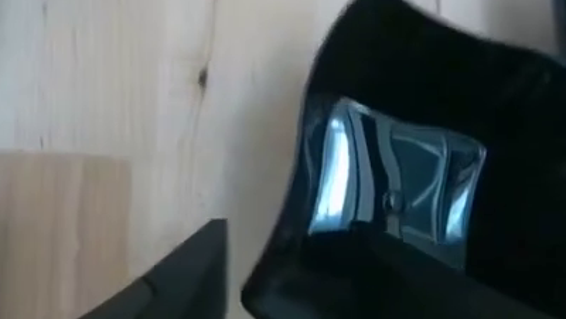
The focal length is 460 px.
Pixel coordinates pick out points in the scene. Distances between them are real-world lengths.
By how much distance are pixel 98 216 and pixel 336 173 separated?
67 mm

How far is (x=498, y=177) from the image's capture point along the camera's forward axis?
12.4cm

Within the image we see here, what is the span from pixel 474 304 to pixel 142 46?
0.108 m

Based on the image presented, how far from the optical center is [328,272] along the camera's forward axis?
10.2 centimetres

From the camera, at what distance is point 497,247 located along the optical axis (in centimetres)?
12.2

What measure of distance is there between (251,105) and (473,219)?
6.8 centimetres

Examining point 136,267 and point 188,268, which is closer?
point 188,268

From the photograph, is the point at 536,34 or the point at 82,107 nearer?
the point at 82,107

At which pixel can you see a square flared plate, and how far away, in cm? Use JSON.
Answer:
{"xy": [443, 172], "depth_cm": 12.0}

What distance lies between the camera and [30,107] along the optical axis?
0.402 feet

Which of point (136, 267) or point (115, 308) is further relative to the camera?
point (136, 267)

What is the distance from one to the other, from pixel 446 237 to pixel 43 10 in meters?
0.127

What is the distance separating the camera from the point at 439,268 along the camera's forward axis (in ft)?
0.266

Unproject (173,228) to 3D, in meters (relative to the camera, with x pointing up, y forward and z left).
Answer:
(-0.020, 0.129, 0.031)

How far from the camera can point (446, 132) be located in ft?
0.398

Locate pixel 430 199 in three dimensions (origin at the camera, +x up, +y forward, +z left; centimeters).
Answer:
(-1.0, 11.8, -3.7)

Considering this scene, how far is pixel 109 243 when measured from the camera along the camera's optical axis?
0.124 metres

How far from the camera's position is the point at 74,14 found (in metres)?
0.128
